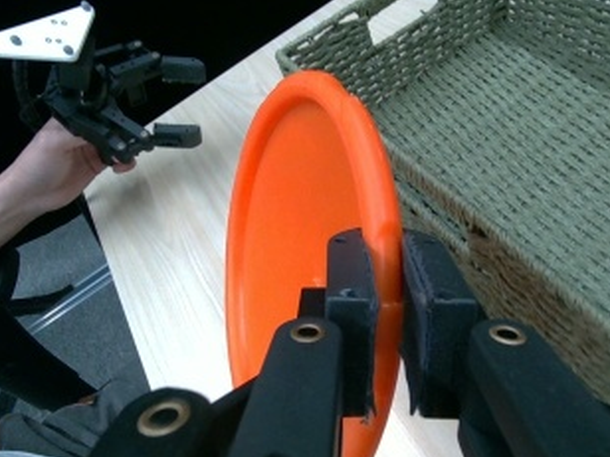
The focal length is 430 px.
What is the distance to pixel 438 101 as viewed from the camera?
425 mm

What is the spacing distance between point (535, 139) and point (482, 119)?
53 mm

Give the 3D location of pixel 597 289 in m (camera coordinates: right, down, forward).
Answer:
(0.202, 0.042, 0.281)

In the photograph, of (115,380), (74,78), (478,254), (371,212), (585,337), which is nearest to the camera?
(371,212)

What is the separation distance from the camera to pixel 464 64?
440 millimetres

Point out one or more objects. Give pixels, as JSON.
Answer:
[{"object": "plate", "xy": [302, 210]}]

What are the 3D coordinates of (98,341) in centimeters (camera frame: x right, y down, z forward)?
(-65.1, 35.7, 140.6)

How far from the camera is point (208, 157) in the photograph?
51.6cm

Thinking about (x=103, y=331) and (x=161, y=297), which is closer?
(x=161, y=297)

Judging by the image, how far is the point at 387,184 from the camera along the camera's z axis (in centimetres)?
10.8

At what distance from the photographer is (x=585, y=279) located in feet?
0.942

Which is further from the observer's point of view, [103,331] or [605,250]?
[103,331]

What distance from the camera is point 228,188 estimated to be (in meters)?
0.475

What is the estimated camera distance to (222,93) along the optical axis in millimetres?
578

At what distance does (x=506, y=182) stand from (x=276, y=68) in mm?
345

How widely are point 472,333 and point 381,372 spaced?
32mm

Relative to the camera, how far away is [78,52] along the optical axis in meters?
0.353

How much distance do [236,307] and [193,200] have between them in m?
0.249
